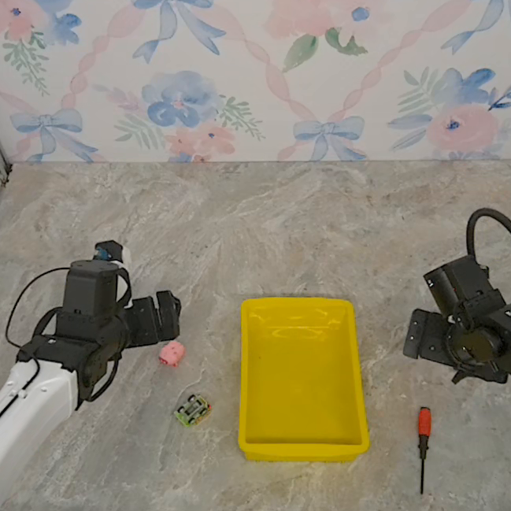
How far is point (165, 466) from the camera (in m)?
0.852
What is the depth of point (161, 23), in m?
1.019
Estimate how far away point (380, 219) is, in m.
1.147
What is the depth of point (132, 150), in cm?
123.2
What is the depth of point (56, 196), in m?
1.180
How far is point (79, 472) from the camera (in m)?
0.849
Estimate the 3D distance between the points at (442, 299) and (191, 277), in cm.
48.5
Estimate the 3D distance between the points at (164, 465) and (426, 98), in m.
0.806
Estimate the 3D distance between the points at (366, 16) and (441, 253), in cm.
44.6
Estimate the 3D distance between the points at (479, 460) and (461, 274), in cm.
34.5
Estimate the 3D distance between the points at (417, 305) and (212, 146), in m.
0.520
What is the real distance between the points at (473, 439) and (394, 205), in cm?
46.3
